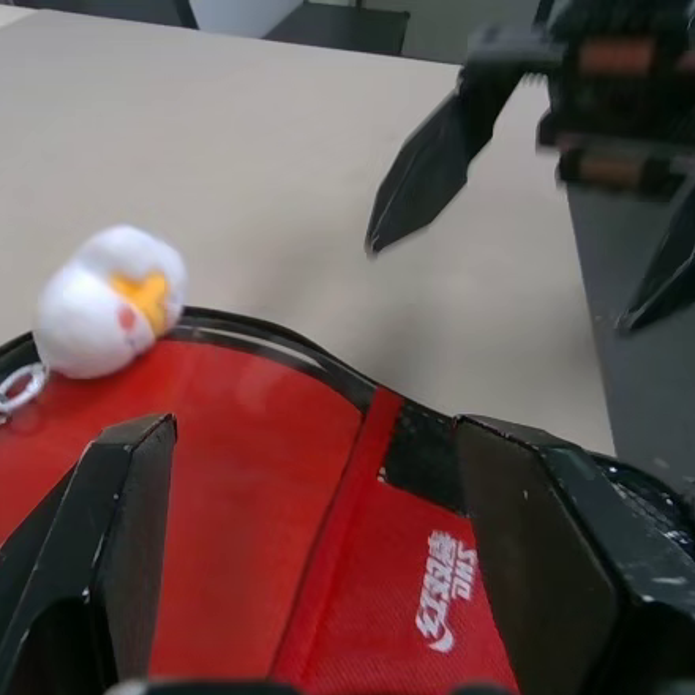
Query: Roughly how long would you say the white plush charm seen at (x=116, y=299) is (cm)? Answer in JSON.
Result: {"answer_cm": 6.9}
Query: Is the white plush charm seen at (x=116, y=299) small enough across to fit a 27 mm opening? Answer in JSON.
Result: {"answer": false}
